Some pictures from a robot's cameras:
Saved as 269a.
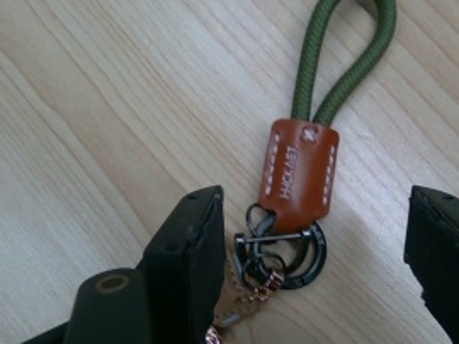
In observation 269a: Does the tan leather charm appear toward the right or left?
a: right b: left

a

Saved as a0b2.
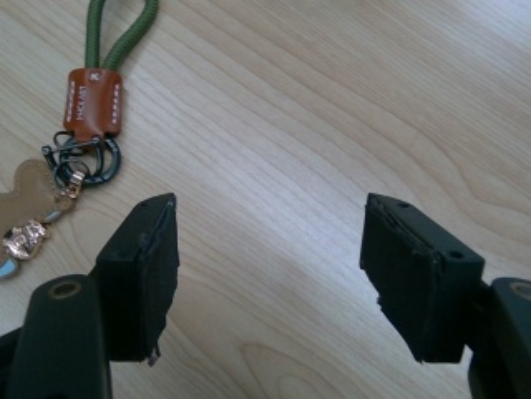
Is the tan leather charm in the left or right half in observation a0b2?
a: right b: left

b

